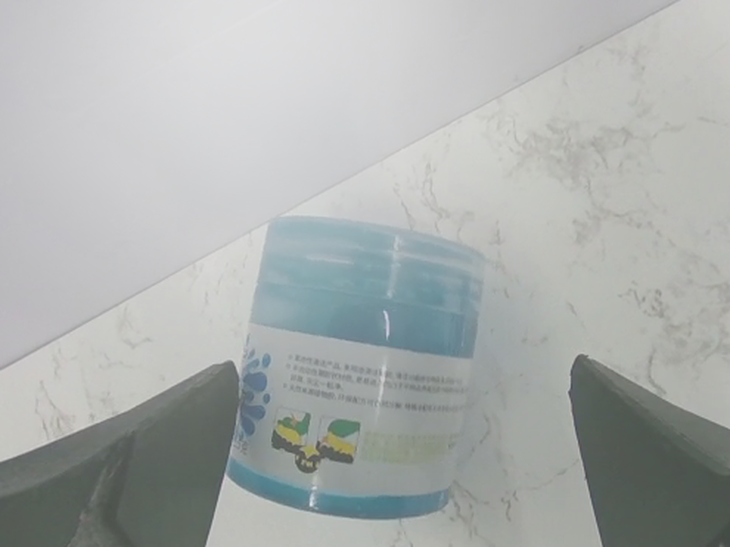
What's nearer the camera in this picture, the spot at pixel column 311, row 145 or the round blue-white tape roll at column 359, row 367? The round blue-white tape roll at column 359, row 367.
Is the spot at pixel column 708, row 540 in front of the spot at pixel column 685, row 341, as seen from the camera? Yes.
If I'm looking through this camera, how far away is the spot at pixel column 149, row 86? 144 millimeters.
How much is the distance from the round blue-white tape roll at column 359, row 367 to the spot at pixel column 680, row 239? 109 millimeters.
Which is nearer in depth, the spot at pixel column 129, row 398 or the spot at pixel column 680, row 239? The spot at pixel column 680, row 239.
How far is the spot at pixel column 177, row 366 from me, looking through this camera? 233 millimeters.
